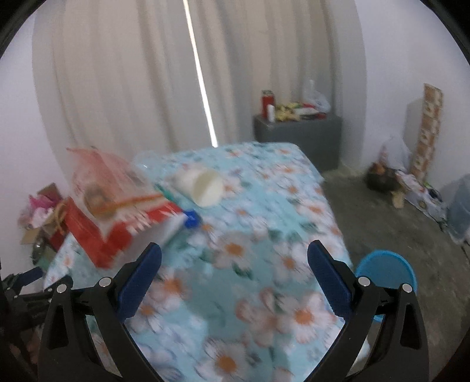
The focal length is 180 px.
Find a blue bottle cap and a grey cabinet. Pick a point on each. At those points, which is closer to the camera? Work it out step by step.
Blue bottle cap: at (192, 222), depth ≈ 27.6 cm
Grey cabinet: at (297, 137), depth ≈ 105.3 cm
Compare the depths: 27.6 < 105.3
Closer: blue bottle cap
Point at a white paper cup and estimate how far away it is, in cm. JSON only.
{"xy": [203, 183], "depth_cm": 32.5}
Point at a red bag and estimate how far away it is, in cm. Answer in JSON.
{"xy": [108, 212], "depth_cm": 16.8}
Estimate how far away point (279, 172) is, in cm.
39.7
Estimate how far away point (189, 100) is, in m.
1.047
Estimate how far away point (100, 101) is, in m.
0.918
